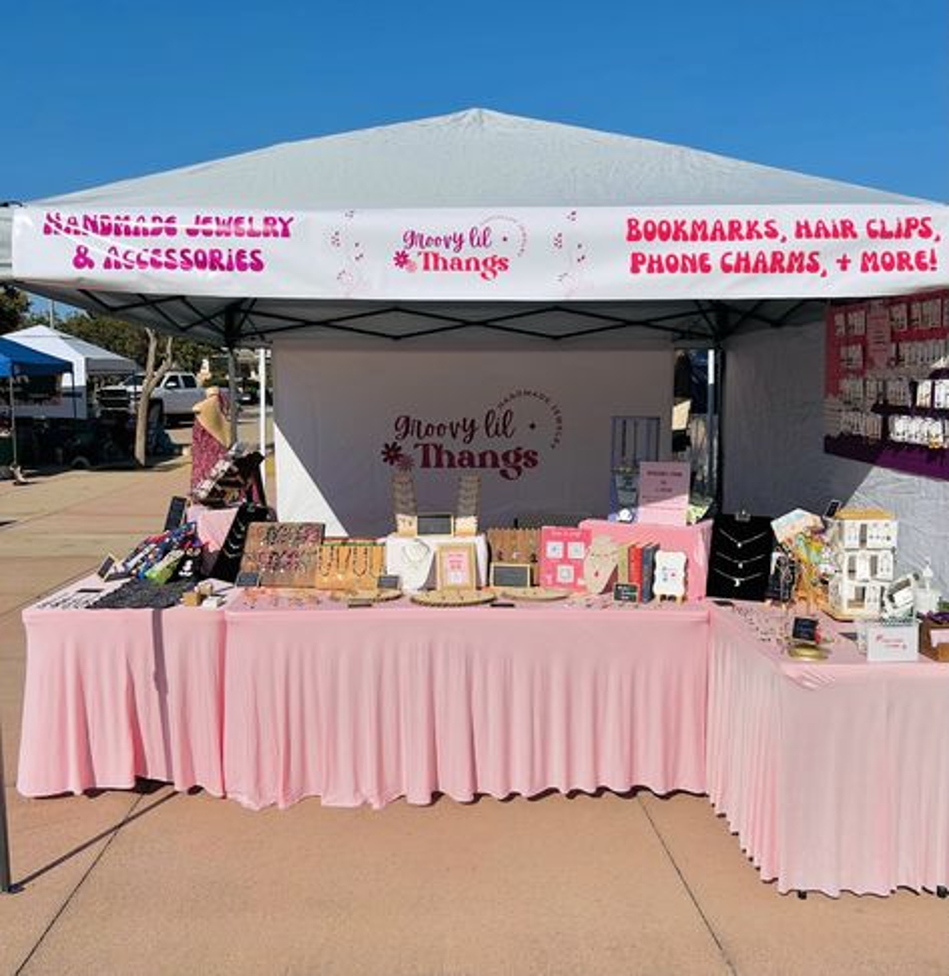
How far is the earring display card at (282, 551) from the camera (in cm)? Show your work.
Edges: (242, 555), (319, 555)
Real size ≈ 32.1 cm
Size in pixels = 319 - 242 = 77 px
Focal length ≈ 950 px
Depth = focal length * real size / size in pixels = 950 * 32.1 / 77 = 396.0 cm
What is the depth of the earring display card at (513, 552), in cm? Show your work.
Edges: (532, 527), (532, 583)
Real size ≈ 23.8 cm
Size in pixels = 583 - 527 = 56 px
Depth = focal length * real size / size in pixels = 950 * 23.8 / 56 = 403.8 cm
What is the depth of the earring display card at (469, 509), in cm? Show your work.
Edges: (468, 473), (466, 537)
Real size ≈ 27.7 cm
Size in pixels = sqrt((468 - 466)^2 + (537 - 473)^2) = 64 px
Depth = focal length * real size / size in pixels = 950 * 27.7 / 64 = 411.2 cm
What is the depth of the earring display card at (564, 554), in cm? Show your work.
Edges: (566, 526), (567, 590)
Real size ≈ 25.9 cm
Size in pixels = sqrt((567 - 566)^2 + (590 - 526)^2) = 64 px
Depth = focal length * real size / size in pixels = 950 * 25.9 / 64 = 384.5 cm
